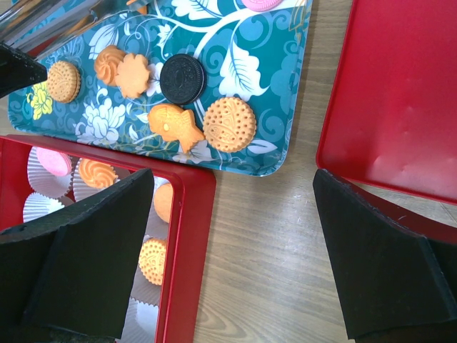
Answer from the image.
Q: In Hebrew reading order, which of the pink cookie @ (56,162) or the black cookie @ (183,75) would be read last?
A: the pink cookie
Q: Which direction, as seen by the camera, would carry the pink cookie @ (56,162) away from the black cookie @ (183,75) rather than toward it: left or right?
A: left
